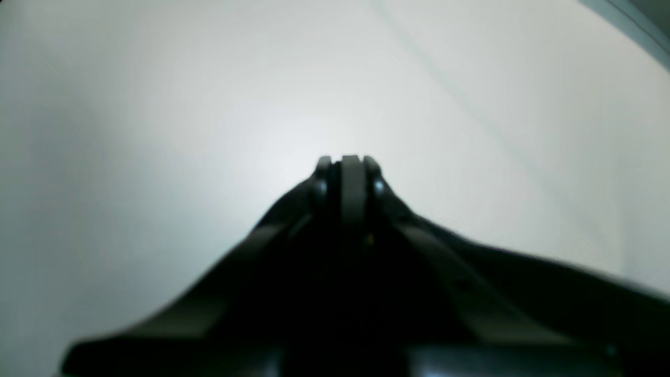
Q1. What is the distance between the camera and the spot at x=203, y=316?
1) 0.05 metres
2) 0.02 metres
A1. 1) 0.05 metres

